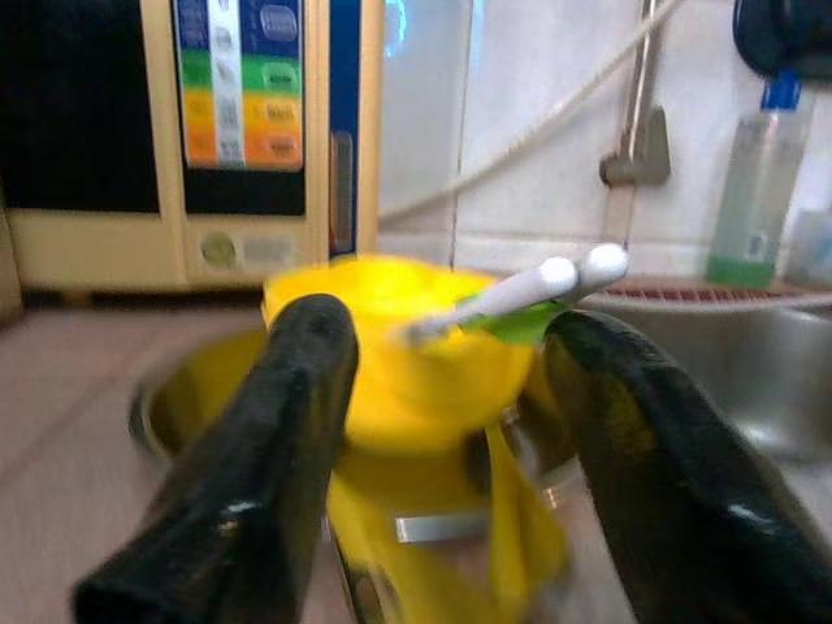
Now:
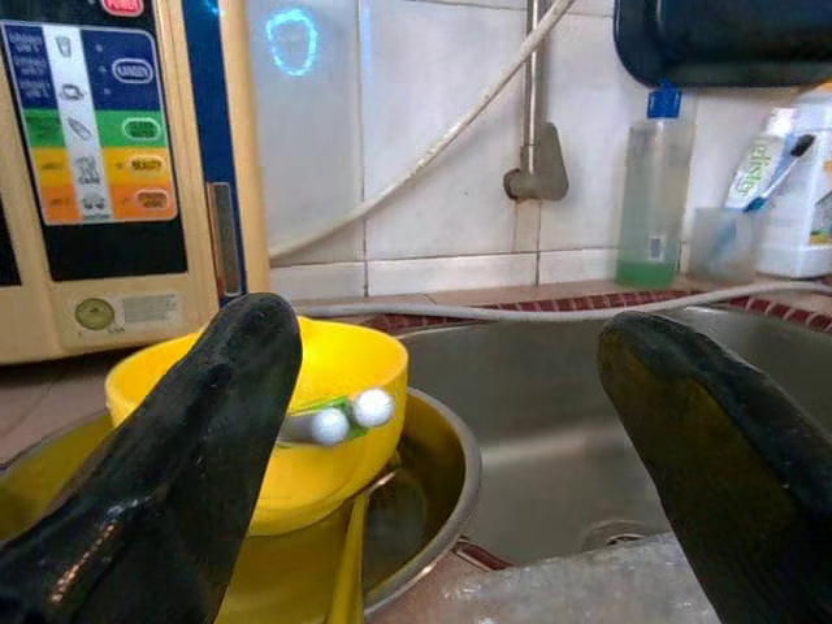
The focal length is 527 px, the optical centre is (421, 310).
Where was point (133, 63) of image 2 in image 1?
[280, 14]
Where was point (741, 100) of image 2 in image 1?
out of view
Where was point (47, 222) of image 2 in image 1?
[188, 159]
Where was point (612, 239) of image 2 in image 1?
[706, 235]
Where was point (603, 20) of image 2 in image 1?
[724, 3]
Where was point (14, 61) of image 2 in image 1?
[179, 5]
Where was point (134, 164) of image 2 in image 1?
[269, 112]
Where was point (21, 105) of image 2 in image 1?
[179, 46]
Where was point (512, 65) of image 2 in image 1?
[627, 45]
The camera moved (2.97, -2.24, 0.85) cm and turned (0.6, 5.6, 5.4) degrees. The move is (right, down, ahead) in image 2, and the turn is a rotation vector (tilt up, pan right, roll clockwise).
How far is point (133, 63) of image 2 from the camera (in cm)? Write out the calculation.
Match in image 1: (280, 14)
Lens distortion: small
Without the rotation = (280, 14) rotated by (-0.6, -5.6, -5.4) degrees = (196, 29)
Parallax in x = 196 - 133 = 63 px
Pixels from centre = 196 - 421 = -225 px
Depth = (focal length * move right - pixels from centre * move ahead) / parallax = (527 * 2.97 - (-225) * 0.85) / 63 = (1565.19 - (-191.25)) / 63 = 1756.44 / 63 = 27.9 cm
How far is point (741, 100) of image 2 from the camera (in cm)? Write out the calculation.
Match in image 1: out of view, so can't triangulate
Depth ≈ 60.3 cm
